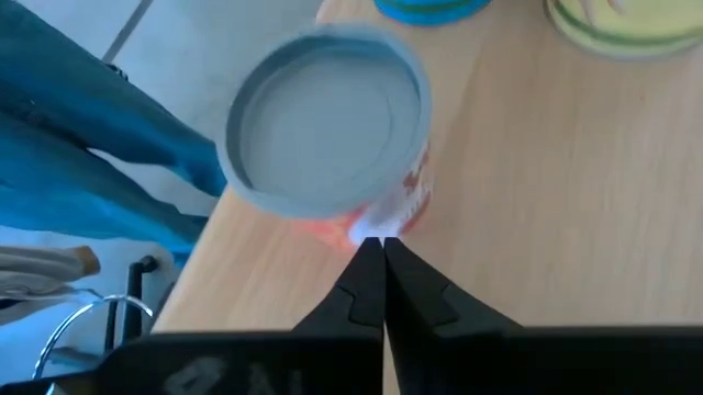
> Nearer to camera: the grey-topped can at (326,136), or the spot at (511,60)?
the grey-topped can at (326,136)
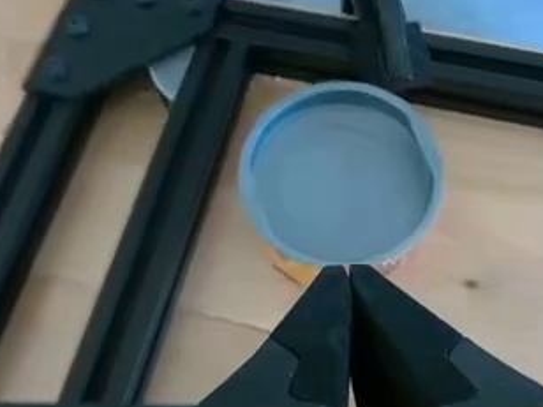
> Nearer to camera: the spot at (423,333), or the grey-topped can at (341,187)?
the spot at (423,333)
